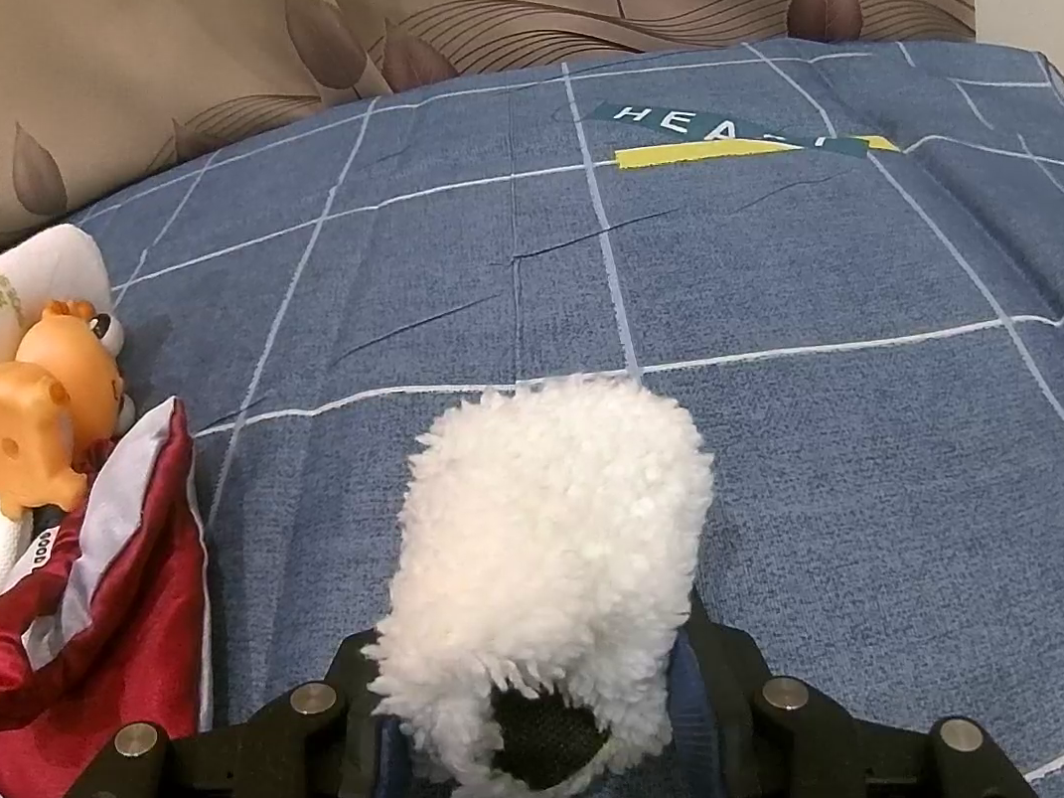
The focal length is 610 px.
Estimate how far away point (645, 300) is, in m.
0.183
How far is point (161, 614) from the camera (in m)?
0.111
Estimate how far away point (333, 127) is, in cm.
33.1
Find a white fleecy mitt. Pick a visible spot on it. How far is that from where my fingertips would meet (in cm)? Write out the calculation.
Where the fingertips would meet: pixel (548, 592), depth ≈ 12.9 cm
White fleecy mitt: pixel (553, 510), depth ≈ 9.3 cm
Ahead = object depth − fingertip depth = 9.3 − 12.9 = -3.6 cm
Right of the fingertips ≈ 0.1 cm
Down from the fingertips ≈ -2.3 cm
Total distance = √(ahead² + right² + down²) = √((-3.6)² + 0.1² + (-2.3)²) = 4.3 cm
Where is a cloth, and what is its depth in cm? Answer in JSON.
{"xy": [95, 644], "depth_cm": 9.9}
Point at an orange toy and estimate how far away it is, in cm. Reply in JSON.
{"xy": [35, 410], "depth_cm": 12.6}
